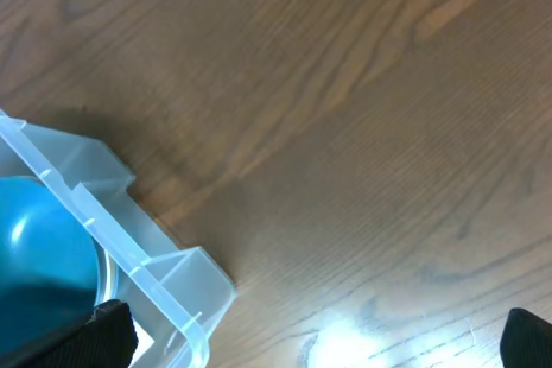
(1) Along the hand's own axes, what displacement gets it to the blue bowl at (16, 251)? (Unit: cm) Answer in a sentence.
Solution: You'd move 31.7 cm left, 15.1 cm down and 27.0 cm forward.
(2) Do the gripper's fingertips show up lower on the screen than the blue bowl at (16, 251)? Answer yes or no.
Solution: Yes.
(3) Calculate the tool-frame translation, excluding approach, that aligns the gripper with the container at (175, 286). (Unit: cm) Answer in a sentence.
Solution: The alignment correction needed for the container at (175, 286) in the gripper's own frame is 11.5 cm left and 13.1 cm down.
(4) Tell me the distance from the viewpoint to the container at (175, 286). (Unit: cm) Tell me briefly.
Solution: Roughly 32.0 cm from the viewpoint.
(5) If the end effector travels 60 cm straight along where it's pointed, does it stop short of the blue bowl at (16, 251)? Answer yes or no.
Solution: no
